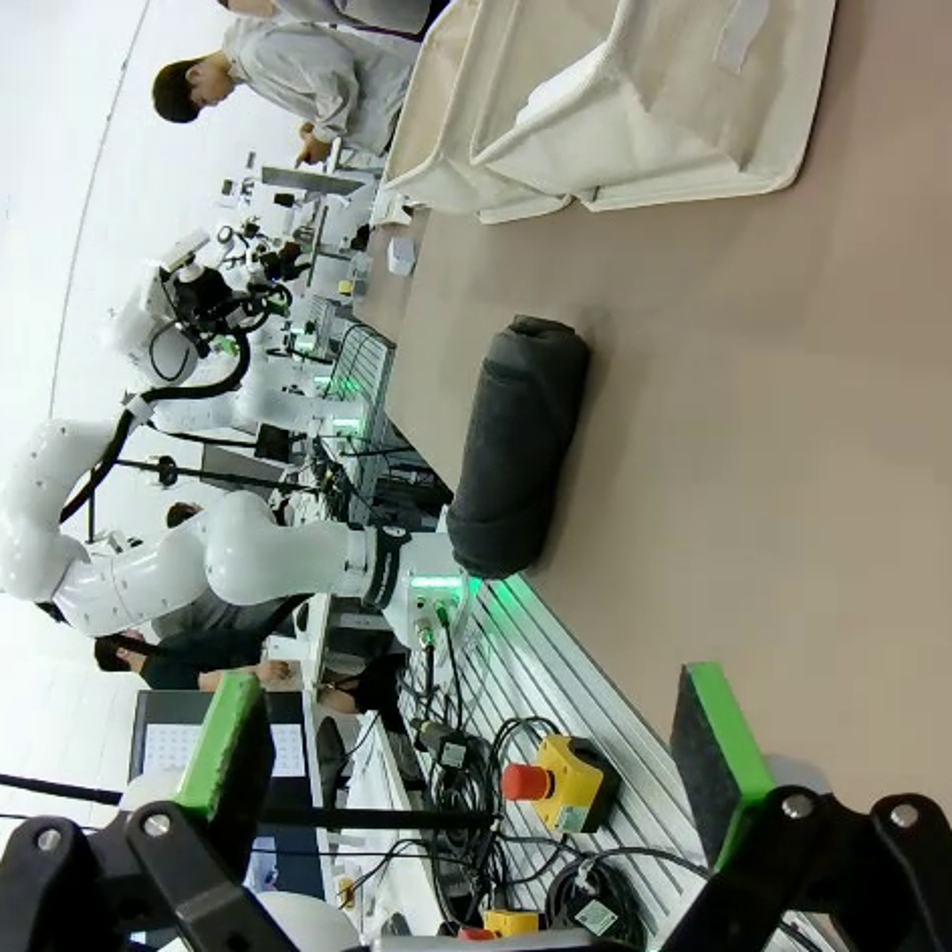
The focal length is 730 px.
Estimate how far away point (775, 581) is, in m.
0.348
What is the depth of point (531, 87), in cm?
55.6
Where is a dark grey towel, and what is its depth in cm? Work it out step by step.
Position in the image: (537, 362)
Edge pixels: (483, 577), (547, 321)
Span in the image = √((547 − 483)² + (577 − 321)²) = 264 px
Actual span ≈ 20.7 cm
Depth = focal length × actual span ÷ span in the image = 730 × 20.7 ÷ 264 = 57.2 cm
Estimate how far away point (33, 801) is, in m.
2.563
